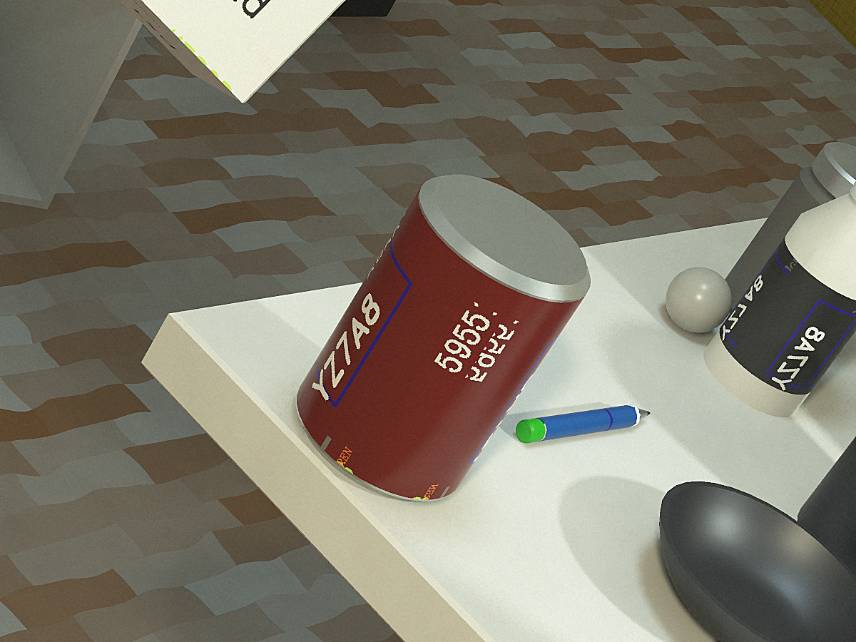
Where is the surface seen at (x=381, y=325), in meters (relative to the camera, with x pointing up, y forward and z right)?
(-0.002, 0.826, -0.017)

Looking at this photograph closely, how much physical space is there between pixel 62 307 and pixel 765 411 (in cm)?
120.9

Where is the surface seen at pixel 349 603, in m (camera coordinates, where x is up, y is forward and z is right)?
(-0.258, 2.020, -0.071)

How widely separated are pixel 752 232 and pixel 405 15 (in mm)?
2053

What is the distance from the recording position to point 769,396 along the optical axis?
1.082 meters

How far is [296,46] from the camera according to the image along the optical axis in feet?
2.244

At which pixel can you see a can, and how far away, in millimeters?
(441, 338), 814 millimeters

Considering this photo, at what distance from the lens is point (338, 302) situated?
0.959 m

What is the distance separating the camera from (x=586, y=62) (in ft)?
11.519

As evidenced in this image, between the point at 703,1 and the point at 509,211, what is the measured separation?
3337 mm

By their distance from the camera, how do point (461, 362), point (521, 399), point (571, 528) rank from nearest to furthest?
point (461, 362) → point (571, 528) → point (521, 399)

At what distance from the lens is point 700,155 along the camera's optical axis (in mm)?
3432

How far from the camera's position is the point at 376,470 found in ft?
2.763

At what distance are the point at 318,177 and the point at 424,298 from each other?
189.2 centimetres

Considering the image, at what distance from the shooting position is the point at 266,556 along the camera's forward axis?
6.604ft

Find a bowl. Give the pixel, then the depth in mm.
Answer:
[753,568], 941 mm

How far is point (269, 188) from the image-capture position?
2.604 m

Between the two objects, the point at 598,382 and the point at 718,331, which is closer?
the point at 598,382

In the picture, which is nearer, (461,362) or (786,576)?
(461,362)
